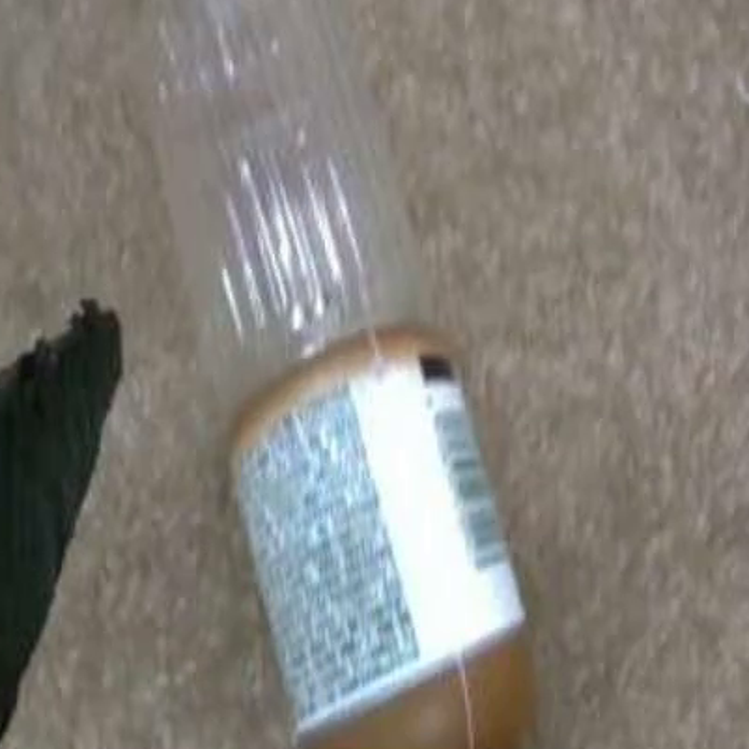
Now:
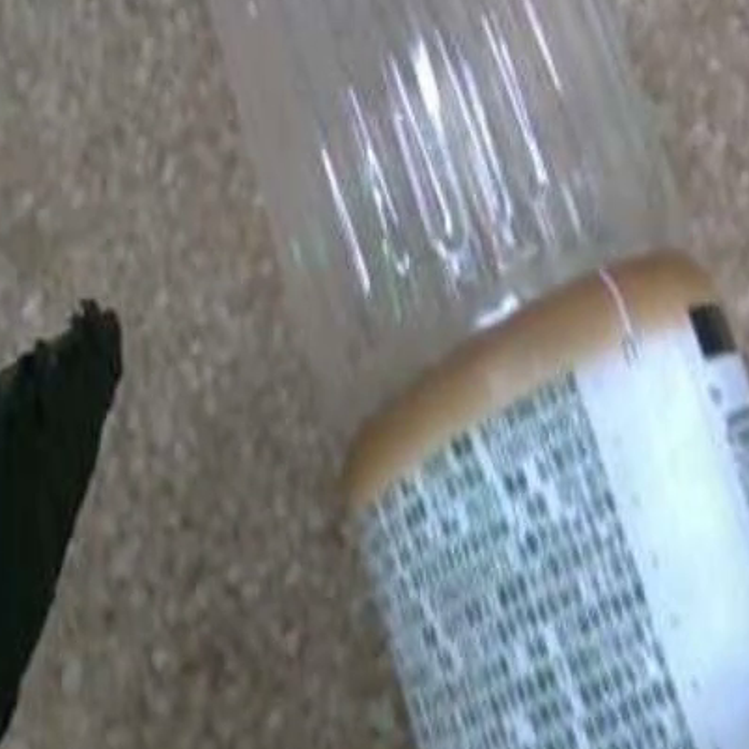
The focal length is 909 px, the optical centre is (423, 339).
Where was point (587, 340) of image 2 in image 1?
[357, 368]
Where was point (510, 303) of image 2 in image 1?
[318, 345]
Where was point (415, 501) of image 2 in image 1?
[263, 452]
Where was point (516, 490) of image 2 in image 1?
[314, 445]
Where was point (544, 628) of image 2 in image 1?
[326, 518]
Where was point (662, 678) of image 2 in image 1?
[387, 547]
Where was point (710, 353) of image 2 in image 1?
[430, 380]
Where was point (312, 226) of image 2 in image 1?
[213, 299]
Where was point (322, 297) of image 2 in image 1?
[217, 340]
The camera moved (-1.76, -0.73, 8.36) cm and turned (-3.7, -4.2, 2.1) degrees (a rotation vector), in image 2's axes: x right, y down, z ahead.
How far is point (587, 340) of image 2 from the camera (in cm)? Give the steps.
In image 1: (357, 368)
Lens distortion: small
Corrected for the turn = (357, 368) rotated by (3.7, 4.2, -2.1) degrees = (424, 310)
Disparity in x = 424 − 587 = -163 px
Pixels from centre = 424 − 423 = 1 px
Depth = (focal length × move right − pixels from centre × move ahead) / disparity = (909 × (-1.76) − 1 × 8.36) / (-163) = (-1599.84 − 8.36) / (-163) = -1608.2 / (-163) = 9.9 cm
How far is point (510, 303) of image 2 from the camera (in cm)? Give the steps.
In image 1: (318, 345)
Lens distortion: small, but non-square pixels can throw off triangulation
Depth ≈ 10.0 cm
